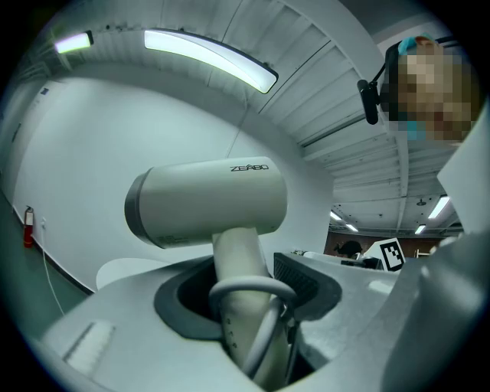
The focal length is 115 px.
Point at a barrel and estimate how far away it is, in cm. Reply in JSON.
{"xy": [205, 203], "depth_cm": 9.0}
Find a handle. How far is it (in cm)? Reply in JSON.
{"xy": [239, 268], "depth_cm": 7.6}
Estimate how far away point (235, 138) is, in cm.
108.9
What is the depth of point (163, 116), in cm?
82.1
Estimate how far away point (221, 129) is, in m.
1.039
